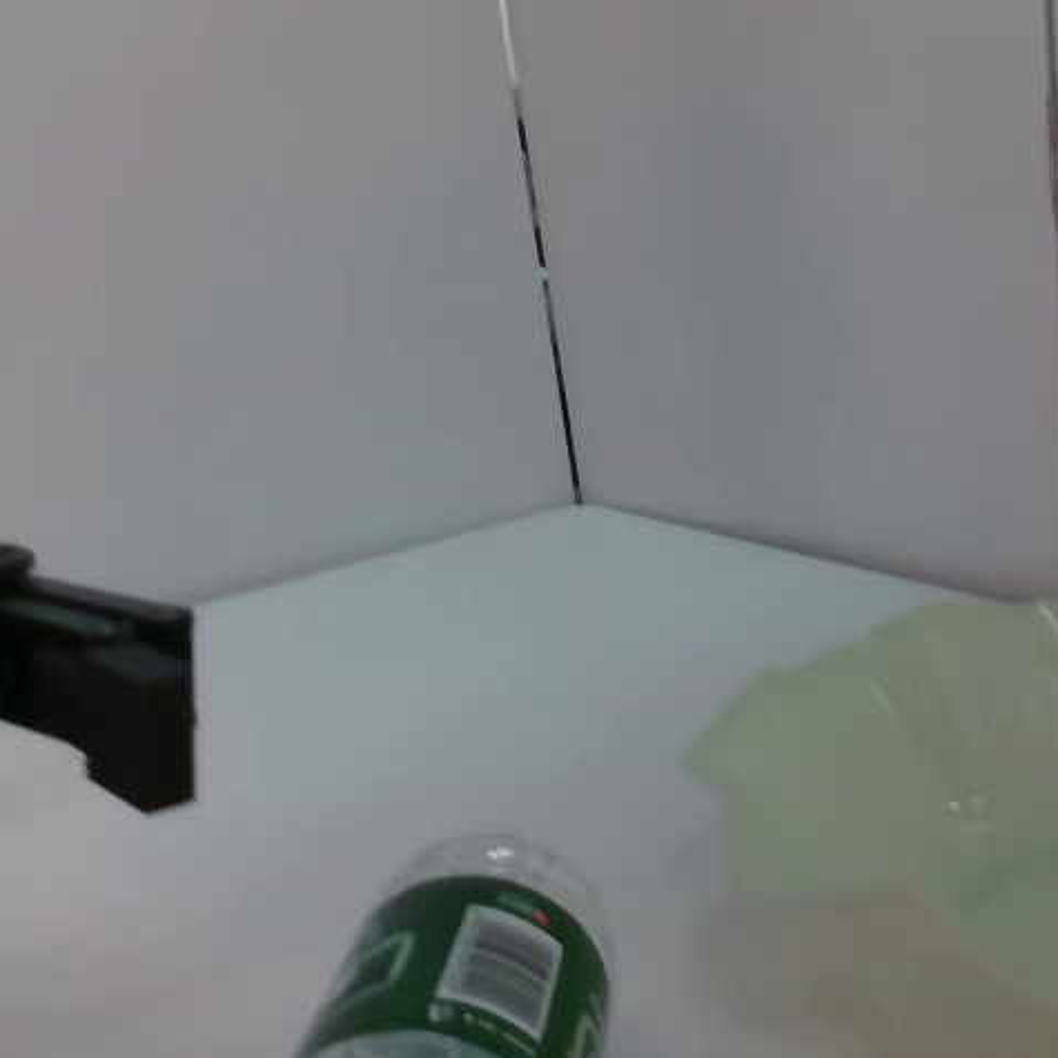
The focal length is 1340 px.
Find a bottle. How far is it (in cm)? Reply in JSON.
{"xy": [477, 967], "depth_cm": 26.2}
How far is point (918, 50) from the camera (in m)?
0.556
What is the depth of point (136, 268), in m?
0.734
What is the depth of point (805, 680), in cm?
40.0
